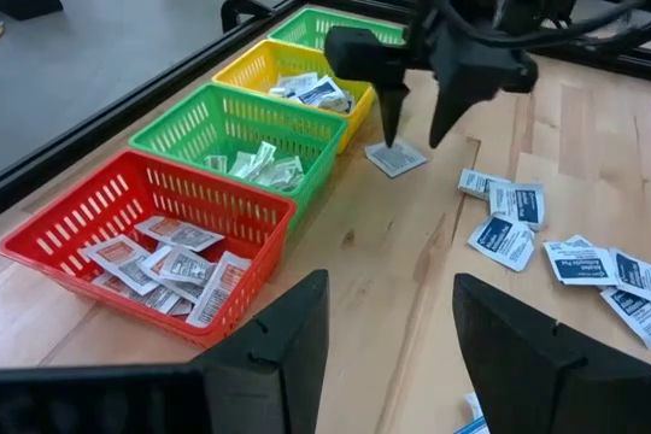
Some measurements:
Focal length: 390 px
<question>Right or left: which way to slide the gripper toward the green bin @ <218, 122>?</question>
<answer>Left</answer>
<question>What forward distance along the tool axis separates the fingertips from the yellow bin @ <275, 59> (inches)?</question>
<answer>15.9 in</answer>
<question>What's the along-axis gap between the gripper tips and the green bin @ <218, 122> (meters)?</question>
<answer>0.309 m</answer>
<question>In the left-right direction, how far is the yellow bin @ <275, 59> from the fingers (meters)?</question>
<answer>Left 0.113 m</answer>
